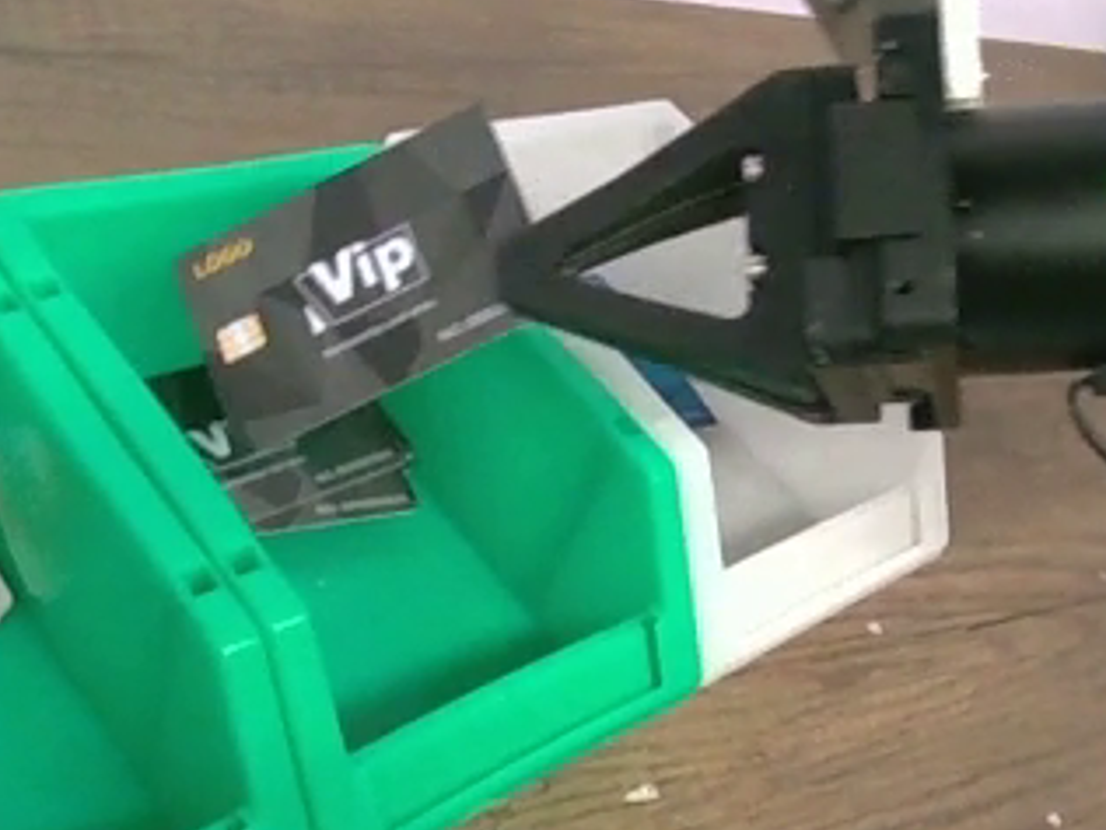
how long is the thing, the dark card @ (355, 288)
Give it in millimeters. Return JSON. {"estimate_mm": 83}
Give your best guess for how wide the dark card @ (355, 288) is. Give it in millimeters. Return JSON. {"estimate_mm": 50}
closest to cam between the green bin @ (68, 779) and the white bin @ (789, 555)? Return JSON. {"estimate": "green bin"}
